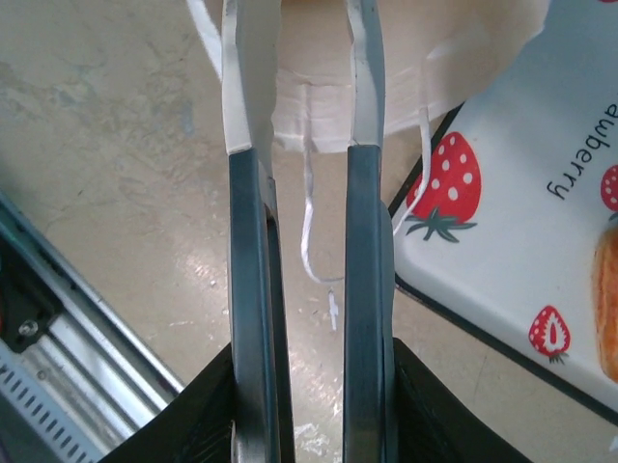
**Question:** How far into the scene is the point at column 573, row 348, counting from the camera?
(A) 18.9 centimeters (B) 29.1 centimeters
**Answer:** B

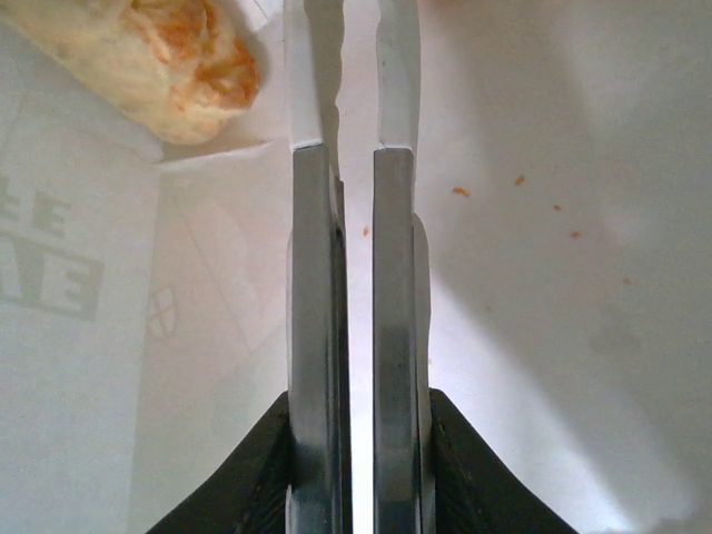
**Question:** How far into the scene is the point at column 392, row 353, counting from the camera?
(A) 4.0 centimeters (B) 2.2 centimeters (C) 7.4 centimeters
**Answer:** C

